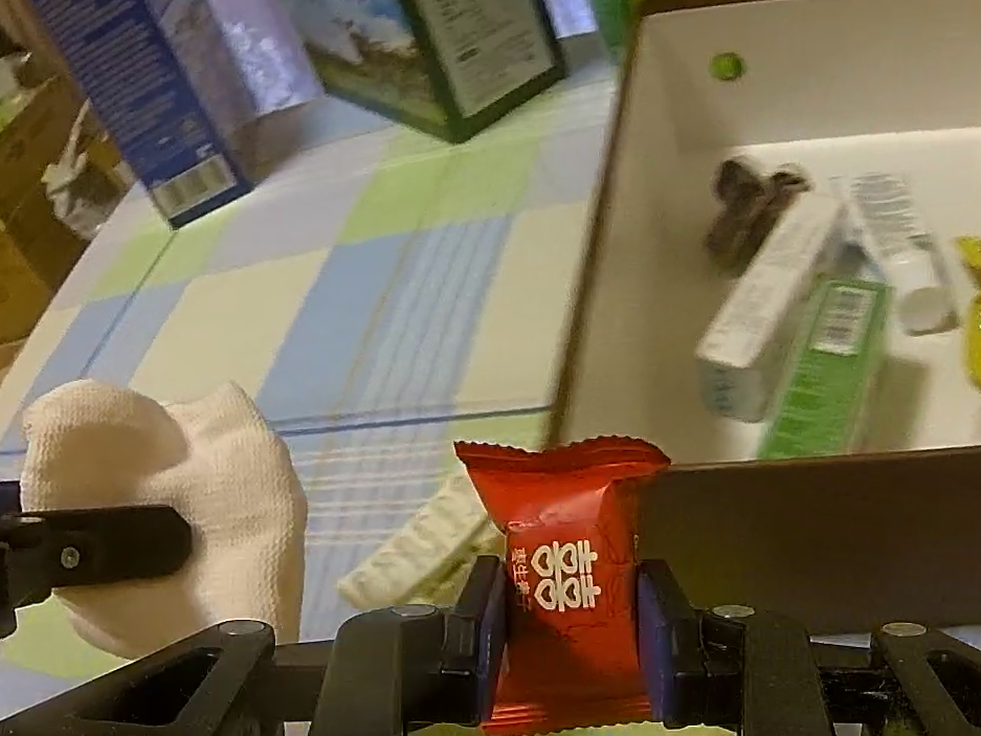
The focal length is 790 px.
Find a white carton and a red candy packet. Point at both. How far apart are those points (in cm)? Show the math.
White carton: pixel (742, 349), depth ≈ 33.5 cm
Red candy packet: pixel (562, 505), depth ≈ 14.0 cm
Difference in the image plane ≈ 8.5 cm
Depth difference = 33.5 − 14.0 = 19.5 cm
Total distance = √(difference in the image plane² + depth difference²) = √(8.5² + 19.5²) = 21.3 cm
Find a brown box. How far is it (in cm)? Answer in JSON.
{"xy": [958, 79], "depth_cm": 42.9}
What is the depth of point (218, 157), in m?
0.641
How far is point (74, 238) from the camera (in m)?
1.243
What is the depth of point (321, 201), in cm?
61.8
